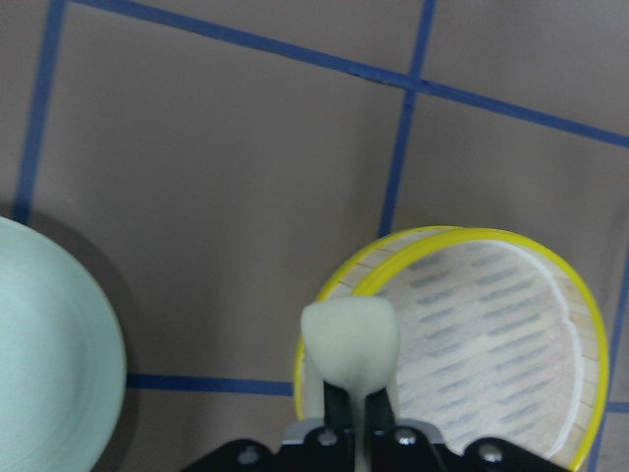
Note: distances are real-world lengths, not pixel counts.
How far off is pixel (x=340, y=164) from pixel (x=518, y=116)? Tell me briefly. Around 158 millimetres.
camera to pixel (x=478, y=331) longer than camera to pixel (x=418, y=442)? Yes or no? yes
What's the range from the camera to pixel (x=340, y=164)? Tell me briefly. It's roughly 334 millimetres from the lens.
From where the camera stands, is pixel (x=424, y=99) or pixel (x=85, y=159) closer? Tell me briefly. Pixel (x=85, y=159).
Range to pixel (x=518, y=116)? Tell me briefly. Its depth is about 371 millimetres.
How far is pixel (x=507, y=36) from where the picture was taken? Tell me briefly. I'd estimate 365 millimetres.
